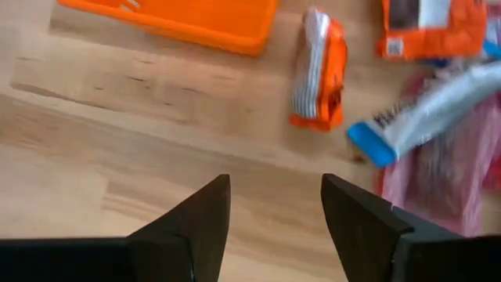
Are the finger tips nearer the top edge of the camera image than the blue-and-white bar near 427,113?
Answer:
No.
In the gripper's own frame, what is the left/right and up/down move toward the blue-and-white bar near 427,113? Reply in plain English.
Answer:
8.2 centimetres right and 2.1 centimetres up in the gripper's frame.
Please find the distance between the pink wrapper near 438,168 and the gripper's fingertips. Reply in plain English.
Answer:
I estimate 10.7 centimetres.
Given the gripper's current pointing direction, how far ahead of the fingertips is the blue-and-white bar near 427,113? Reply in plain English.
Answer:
3.8 centimetres in the pointing direction.
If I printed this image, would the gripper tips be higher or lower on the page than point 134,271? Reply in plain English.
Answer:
In the image, the gripper tips appear higher than point 134,271.
